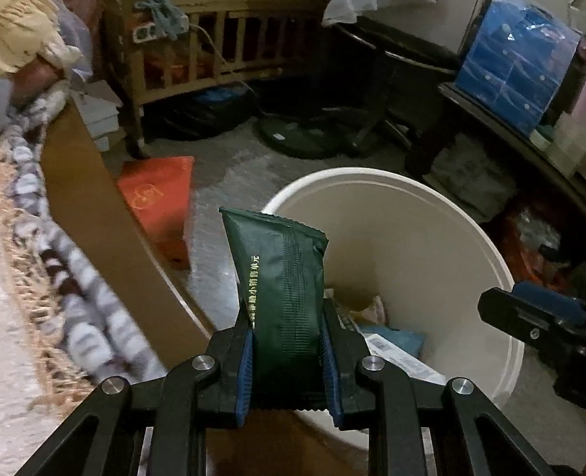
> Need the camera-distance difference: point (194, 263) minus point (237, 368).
~659 mm
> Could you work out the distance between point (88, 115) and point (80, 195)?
~798 mm
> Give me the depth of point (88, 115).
~749 mm
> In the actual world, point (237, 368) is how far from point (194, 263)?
~701 mm
